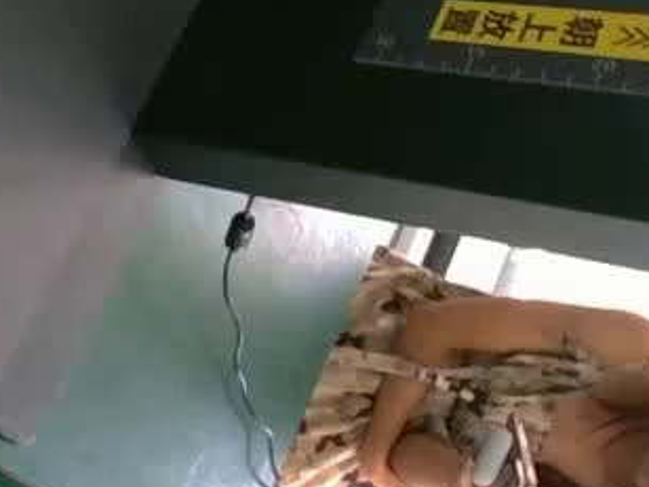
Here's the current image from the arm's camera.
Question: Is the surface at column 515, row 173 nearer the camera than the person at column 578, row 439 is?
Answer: yes

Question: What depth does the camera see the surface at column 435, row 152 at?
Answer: About 38.8 centimeters.

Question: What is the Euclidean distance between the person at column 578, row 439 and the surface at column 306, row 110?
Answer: Looks like 81.6 centimeters.

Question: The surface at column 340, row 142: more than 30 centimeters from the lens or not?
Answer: yes

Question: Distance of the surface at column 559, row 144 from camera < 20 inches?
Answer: yes

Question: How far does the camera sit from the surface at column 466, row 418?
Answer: Approximately 108.7 centimeters.

